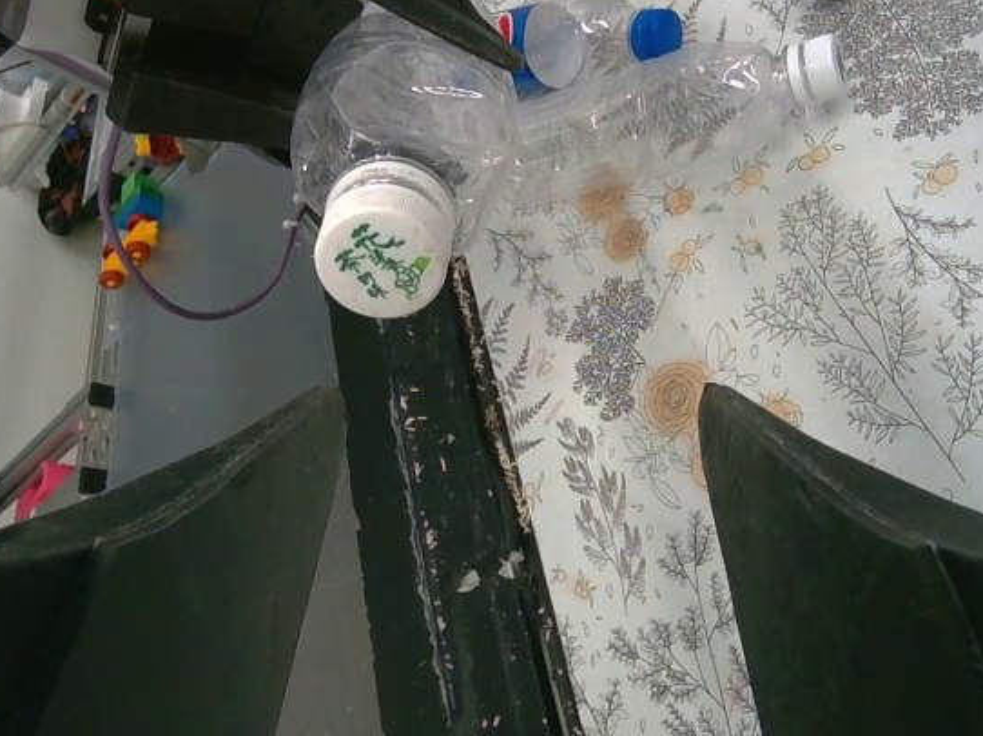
**Question:** The arm nudges the blue cap located at 657,31 directly toward the white cap located at 818,69. In which image direction does the blue cap located at 657,31 move, left or right?
**Answer:** right

**Question:** Which way, left or right, should a helper shove the white cap located at 818,69, as seen by the camera, so the gap between it and the gripper grows?
**Answer:** right

**Question:** In standard image coordinates, is the x value of the blue cap located at 657,31 less than half the image width?
**Answer:** no

